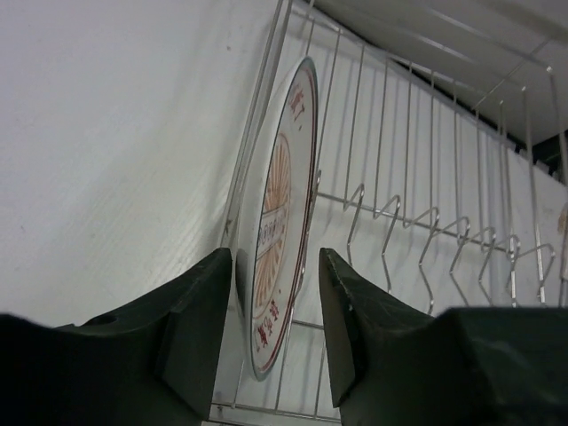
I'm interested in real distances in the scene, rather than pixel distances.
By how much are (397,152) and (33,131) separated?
0.331m

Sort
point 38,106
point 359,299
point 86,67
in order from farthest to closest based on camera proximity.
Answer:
point 86,67
point 38,106
point 359,299

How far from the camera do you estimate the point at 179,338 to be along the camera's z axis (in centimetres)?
7.7

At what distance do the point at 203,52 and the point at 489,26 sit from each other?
326 mm

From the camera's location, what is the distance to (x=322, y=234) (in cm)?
31.4

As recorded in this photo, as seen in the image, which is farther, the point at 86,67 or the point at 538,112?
the point at 538,112

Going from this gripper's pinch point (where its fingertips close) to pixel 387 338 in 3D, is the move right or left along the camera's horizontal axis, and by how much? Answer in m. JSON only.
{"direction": "right", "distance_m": 0.018}

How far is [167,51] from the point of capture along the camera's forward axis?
319mm

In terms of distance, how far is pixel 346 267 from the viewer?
0.384 ft

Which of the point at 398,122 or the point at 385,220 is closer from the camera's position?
the point at 385,220

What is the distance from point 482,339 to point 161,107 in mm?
316

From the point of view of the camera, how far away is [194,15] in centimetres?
34.1

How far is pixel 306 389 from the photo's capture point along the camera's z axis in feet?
0.889

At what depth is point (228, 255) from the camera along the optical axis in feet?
0.448

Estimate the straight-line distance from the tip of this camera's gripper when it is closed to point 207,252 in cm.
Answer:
14.1

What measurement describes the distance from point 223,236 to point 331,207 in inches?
4.16

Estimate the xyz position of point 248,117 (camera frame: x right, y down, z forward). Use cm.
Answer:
(-3.6, -9.4, 32.5)

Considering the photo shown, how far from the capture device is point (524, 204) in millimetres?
411

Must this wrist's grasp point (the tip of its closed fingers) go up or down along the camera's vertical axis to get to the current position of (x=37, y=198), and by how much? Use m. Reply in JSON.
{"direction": "up", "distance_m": 0.030}

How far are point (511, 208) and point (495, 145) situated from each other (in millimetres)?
83

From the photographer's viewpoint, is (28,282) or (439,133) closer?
(28,282)

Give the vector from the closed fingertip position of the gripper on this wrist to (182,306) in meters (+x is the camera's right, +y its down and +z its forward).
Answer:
(-0.019, 0.005, -0.066)

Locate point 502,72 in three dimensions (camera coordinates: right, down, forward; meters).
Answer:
(0.273, -0.184, 0.433)

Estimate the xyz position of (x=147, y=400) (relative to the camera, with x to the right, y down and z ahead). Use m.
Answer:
(-0.026, 0.035, 0.065)

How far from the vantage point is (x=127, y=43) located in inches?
12.15

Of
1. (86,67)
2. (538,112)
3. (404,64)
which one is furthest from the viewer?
(538,112)

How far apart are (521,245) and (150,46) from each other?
44.0cm
